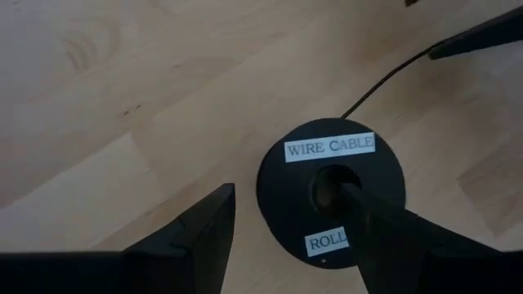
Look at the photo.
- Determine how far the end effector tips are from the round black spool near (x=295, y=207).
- 0.010 m.
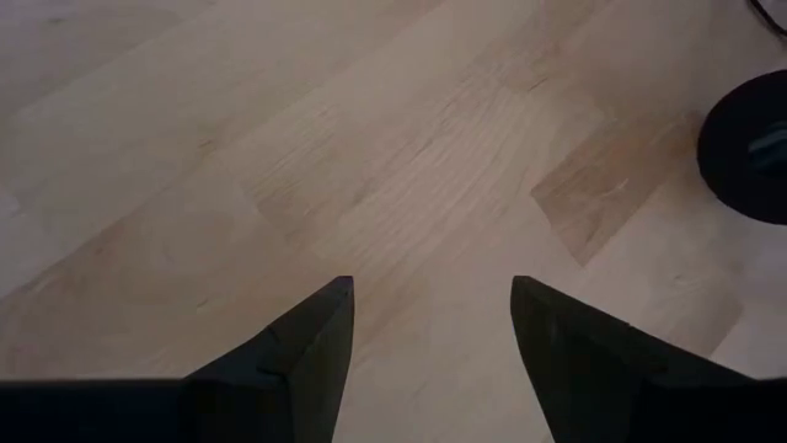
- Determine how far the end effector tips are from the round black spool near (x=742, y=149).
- 0.177 m.
